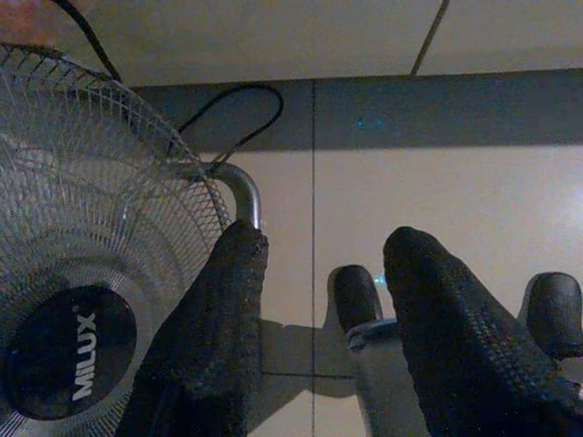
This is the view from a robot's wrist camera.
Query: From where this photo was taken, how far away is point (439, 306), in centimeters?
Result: Looks like 7.1 centimeters.
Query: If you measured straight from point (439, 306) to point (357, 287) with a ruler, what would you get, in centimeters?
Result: Around 53.3 centimeters.
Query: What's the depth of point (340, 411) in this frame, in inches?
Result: Roughly 24.0 inches.
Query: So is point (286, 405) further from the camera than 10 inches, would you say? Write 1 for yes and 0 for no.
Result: 1
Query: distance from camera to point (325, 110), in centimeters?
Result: Close to 64.1 centimeters.
